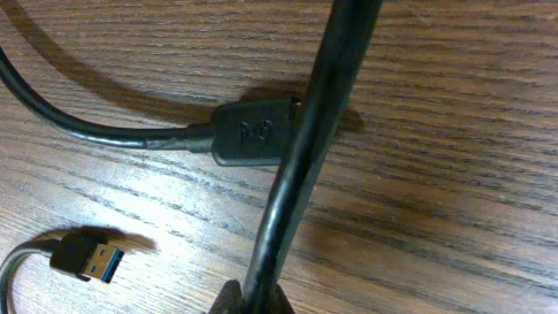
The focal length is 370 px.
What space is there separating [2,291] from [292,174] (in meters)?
0.202

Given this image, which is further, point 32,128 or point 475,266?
point 32,128

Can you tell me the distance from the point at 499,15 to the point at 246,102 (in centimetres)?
5.2

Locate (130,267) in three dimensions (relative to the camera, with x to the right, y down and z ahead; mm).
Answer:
(-55, 41, 135)

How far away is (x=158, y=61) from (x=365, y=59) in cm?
5.6

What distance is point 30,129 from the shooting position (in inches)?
5.36

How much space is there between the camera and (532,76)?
0.068 metres

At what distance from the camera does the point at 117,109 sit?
0.371ft

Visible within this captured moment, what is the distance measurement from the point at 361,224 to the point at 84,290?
128mm

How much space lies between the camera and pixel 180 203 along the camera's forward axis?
11.4 cm

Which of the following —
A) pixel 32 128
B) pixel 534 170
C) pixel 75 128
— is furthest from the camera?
pixel 32 128

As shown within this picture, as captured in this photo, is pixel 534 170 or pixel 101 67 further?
pixel 101 67

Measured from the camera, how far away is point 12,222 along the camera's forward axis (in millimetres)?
164

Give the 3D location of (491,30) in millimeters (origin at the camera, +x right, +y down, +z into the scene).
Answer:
(37, -22, 68)

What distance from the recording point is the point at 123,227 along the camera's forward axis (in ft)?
0.424

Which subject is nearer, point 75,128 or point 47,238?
point 75,128

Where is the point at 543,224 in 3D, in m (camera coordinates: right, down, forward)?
(0.051, 0.013, 0.074)

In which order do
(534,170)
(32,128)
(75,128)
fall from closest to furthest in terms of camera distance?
(534,170), (75,128), (32,128)

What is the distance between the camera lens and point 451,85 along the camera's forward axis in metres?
0.073

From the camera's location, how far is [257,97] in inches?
3.60

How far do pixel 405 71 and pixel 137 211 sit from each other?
3.70 inches

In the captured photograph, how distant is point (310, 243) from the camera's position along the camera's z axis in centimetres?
9.8

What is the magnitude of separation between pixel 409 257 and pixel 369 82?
0.041 metres
